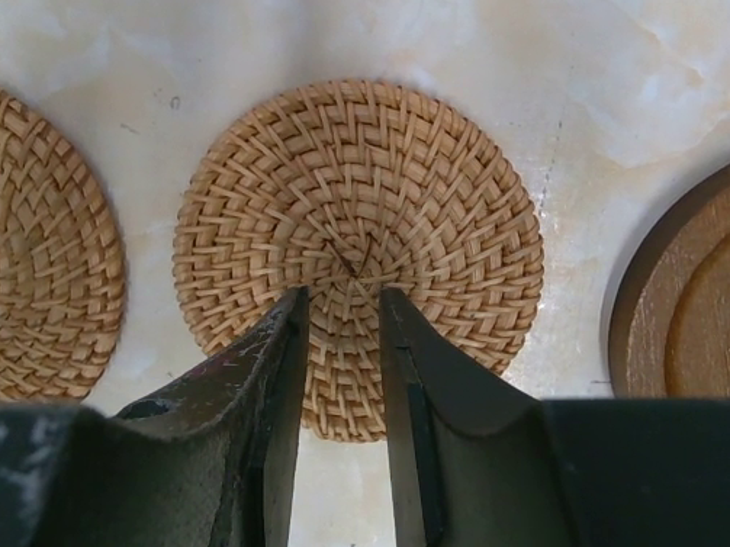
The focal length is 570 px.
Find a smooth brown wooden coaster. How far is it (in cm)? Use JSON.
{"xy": [717, 309], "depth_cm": 14.7}
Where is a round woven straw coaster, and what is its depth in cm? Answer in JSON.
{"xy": [347, 189], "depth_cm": 14.9}
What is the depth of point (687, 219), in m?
0.142
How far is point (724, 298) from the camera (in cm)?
14.6
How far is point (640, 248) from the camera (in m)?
0.152
